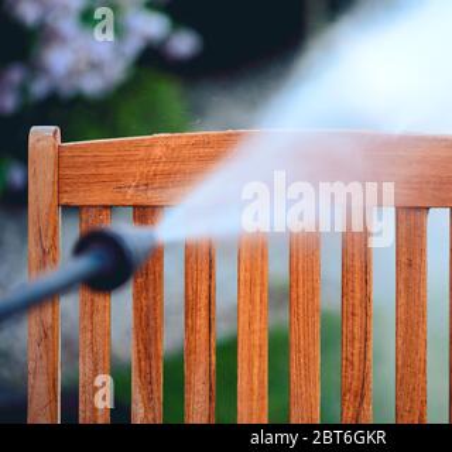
Which is closest to the camera between the pressure washer nozzle at column 116, row 253 and the wooden slat at column 365, row 153? Answer in JSON.
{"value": "pressure washer nozzle"}
What's the range from the camera to the surface at column 50, row 356? Report lengths in cm. Roughly is fine. Answer in JSON.
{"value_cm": 93}
From the pressure washer nozzle at column 116, row 253, how far is the wooden slat at column 365, row 153? Report lengths in cm. Roughly is fine. Answer in JSON.
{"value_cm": 36}
The surface at column 112, row 175: less than 50 centimetres from camera? Answer in JSON.
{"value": false}
Is the surface at column 254, row 302 less than 63 centimetres away from where the picture was taken? Answer in JSON.
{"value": false}
What is the distance between the camera and the surface at column 353, row 321? Report lengths in cm. Roughly is fine. Answer in JSON.
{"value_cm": 91}
